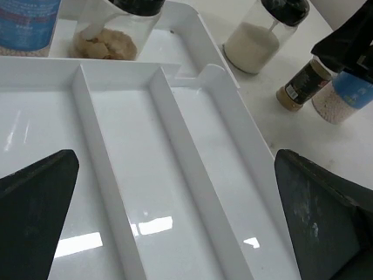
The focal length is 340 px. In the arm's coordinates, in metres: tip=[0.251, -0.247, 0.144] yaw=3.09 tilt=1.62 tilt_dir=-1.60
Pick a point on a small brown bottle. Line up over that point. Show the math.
Small brown bottle: pixel (301, 83)
Where the gripper would land: (91, 257)
Error right in the picture ≈ 0.215 m
Error up in the picture ≈ 0.243 m
Picture right, in the arm's axes = (cos(yaw), sin(yaw)) = (cos(3.09), sin(3.09)) = (-0.999, 0.052)
Picture up, in the arm's axes = (-sin(yaw), cos(yaw)) = (-0.052, -0.999)
Move = error right · picture right + error up · picture up = 0.215 · (-0.999, 0.052) + 0.243 · (-0.052, -0.999) = (-0.227, -0.232) m
Goal = tip + move = (0.251, -0.247) + (-0.227, -0.232) = (0.024, -0.479) m
Length of the move = √((-0.227)² + (-0.232)²) = 0.325 m
Lined up before the move (within 0.02 m)? 0.325 ≥ 0.02, so no
